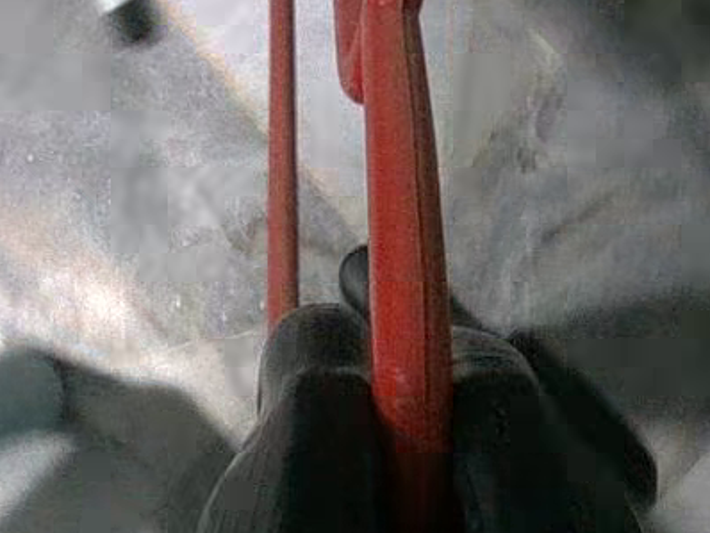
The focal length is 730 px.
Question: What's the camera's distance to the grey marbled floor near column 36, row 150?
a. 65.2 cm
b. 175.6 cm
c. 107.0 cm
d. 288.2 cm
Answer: a. 65.2 cm

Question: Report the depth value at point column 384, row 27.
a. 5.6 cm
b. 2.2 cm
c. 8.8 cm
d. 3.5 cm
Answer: c. 8.8 cm

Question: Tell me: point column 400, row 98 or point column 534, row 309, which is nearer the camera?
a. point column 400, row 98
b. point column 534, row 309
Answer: a. point column 400, row 98

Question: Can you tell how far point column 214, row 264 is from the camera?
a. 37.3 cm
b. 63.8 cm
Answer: b. 63.8 cm

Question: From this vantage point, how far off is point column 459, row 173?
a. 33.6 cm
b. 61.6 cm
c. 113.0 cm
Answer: b. 61.6 cm

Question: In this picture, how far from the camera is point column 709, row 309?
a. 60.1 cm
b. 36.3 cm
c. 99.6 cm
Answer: a. 60.1 cm

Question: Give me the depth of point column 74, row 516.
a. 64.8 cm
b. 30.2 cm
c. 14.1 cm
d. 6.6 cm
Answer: a. 64.8 cm

